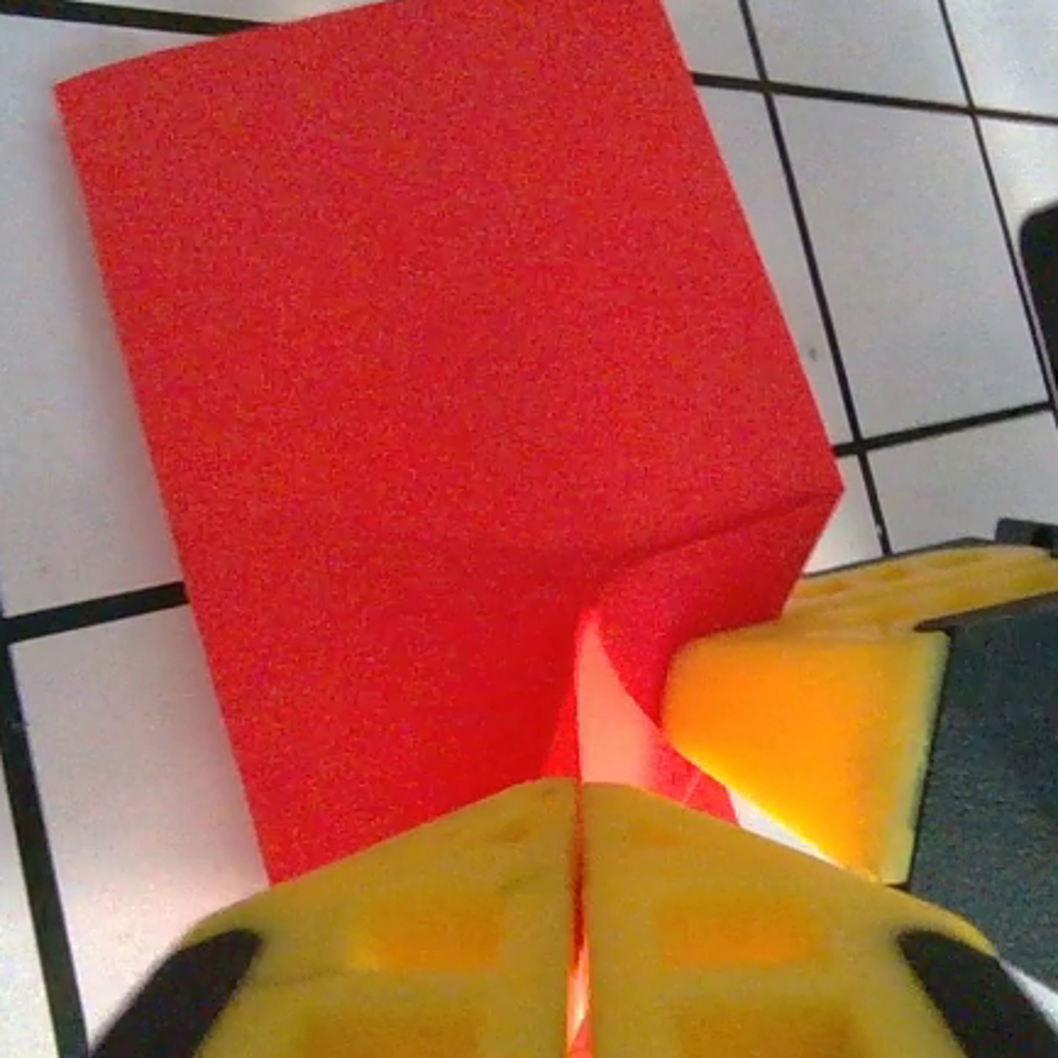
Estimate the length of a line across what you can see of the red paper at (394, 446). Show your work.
Physical size ≈ 9.8 cm
Endpoints: (166, 508), (787, 341)
Apparent size = √((787 − 166)² + (508 − 341)²) = 643 px
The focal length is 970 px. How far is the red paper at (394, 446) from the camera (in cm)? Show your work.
Depth = focal length × physical size ÷ apparent size = 970 × 9.8 ÷ 643 = 14.8 cm
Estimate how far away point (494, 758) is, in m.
0.146
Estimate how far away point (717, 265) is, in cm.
15.1
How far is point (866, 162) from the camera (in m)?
0.278
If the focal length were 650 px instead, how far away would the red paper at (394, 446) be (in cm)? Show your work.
Depth = focal length × physical size ÷ apparent size = 650 × 9.8 ÷ 643 = 9.9 cm
